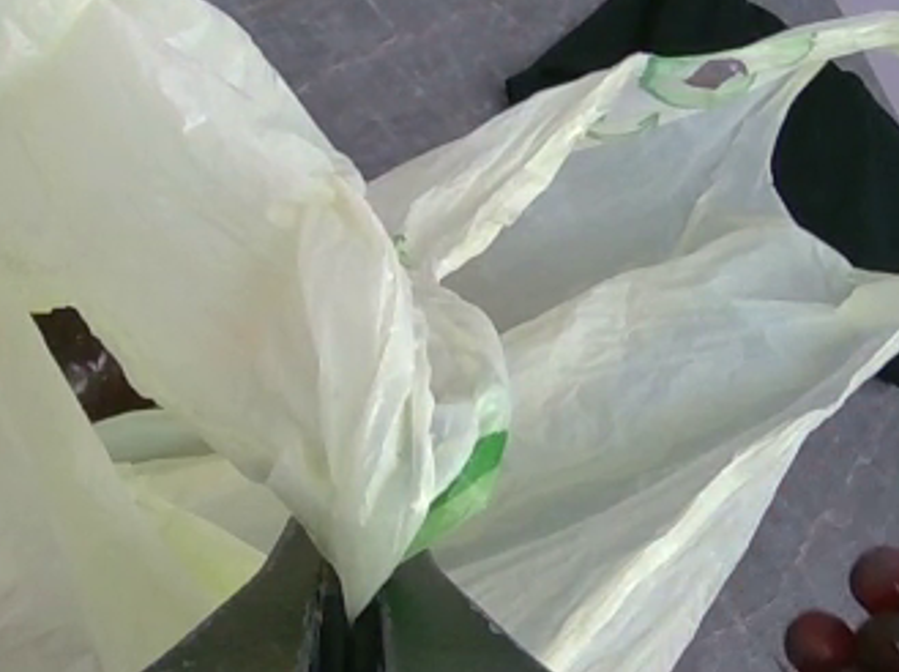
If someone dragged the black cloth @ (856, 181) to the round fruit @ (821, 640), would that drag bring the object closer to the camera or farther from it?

closer

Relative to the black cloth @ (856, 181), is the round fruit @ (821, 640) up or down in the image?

down

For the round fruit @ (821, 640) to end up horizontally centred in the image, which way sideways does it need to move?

left

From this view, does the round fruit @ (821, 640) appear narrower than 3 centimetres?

yes

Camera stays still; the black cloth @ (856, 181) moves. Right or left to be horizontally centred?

left

